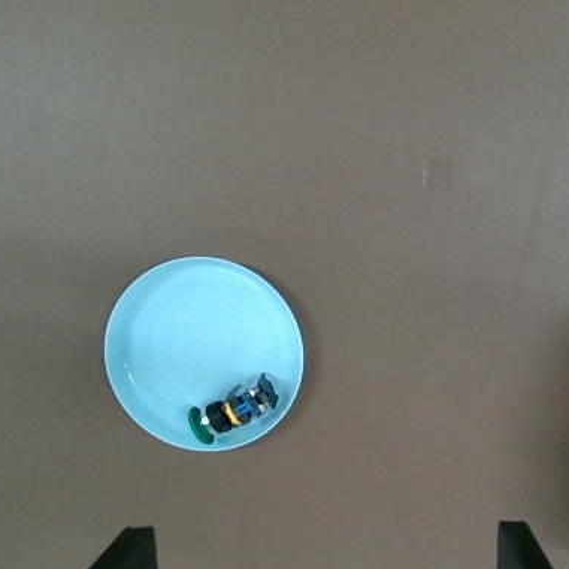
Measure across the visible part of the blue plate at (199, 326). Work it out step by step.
Physical span ~ 18.6 cm
Edge pixels: (105, 353), (302, 353)
Span in pixels = 302 - 105 = 197 px
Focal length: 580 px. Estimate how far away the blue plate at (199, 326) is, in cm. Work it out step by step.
Distance = focal length * physical span / span in pixels = 580 * 18.6 / 197 = 54.8 cm
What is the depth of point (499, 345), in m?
0.555
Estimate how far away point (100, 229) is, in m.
0.539
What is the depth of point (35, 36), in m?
0.511
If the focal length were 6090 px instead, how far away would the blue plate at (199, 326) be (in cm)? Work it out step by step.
Distance = focal length * physical span / span in pixels = 6090 * 18.6 / 197 = 575.0 cm
